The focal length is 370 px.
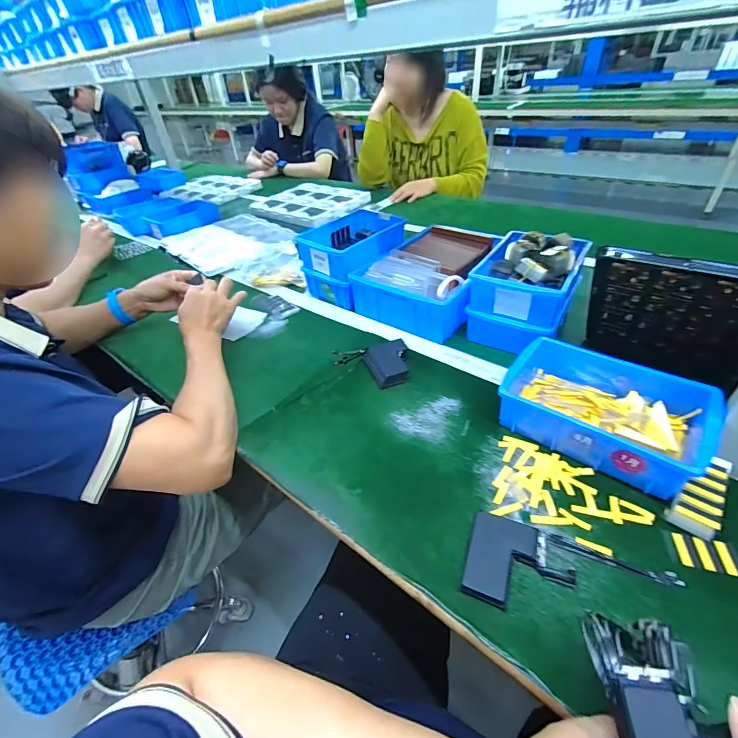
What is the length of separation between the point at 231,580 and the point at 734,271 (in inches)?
46.68

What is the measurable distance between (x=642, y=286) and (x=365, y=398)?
0.364 m

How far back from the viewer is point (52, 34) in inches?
40.66

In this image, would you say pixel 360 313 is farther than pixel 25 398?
Yes

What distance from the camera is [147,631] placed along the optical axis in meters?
0.660

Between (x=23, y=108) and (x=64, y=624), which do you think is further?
(x=64, y=624)

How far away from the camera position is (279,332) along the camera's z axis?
691mm

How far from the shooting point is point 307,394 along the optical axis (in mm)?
542

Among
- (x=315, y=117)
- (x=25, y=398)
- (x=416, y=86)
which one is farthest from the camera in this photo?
(x=315, y=117)

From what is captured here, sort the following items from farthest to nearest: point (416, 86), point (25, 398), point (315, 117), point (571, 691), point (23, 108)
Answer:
point (315, 117)
point (416, 86)
point (23, 108)
point (25, 398)
point (571, 691)

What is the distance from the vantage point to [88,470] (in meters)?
0.360

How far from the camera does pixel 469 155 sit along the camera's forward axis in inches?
52.22

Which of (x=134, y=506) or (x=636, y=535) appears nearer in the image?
(x=636, y=535)

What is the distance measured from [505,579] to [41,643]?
0.794m

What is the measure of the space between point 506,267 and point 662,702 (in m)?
0.504

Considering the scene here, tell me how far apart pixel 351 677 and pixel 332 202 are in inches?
49.20

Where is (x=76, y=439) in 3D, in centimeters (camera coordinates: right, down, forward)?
(-27.9, 6.7, 34.9)

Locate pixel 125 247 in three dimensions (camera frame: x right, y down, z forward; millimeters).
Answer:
(-738, -368, 1109)

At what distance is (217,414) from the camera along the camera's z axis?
0.450 metres

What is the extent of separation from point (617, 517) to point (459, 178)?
1270 mm

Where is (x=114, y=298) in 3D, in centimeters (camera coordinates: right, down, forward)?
(-47.4, -13.2, 68.2)

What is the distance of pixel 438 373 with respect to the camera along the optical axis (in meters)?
0.550

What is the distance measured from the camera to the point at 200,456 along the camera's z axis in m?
0.408
